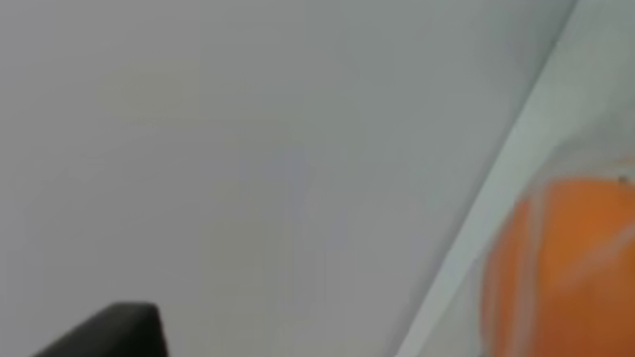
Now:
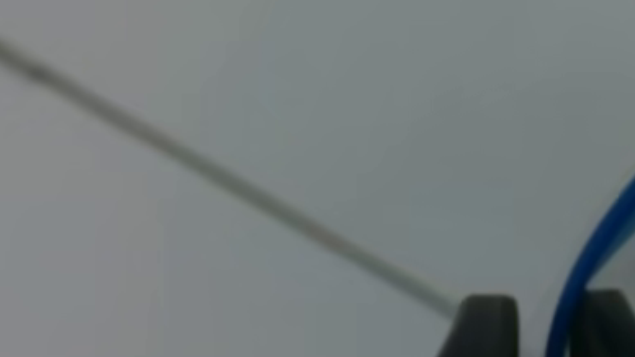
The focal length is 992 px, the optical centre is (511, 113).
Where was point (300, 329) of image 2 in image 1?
out of view
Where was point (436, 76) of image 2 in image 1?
out of view
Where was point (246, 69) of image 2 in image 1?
out of view
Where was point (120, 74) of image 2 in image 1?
out of view
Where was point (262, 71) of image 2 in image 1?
out of view
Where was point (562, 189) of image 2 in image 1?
out of view
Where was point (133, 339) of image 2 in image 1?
out of view
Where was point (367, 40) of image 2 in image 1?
out of view
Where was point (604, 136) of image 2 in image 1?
out of view
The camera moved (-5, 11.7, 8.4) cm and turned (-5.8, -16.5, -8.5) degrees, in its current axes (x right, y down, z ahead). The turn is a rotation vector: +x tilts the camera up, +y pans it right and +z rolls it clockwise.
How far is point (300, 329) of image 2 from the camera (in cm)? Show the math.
In image 1: out of view, so can't triangulate
Estimated depth ≈ 36.8 cm
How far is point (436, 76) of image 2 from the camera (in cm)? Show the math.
In image 1: out of view, so can't triangulate
Estimated depth ≈ 35.5 cm
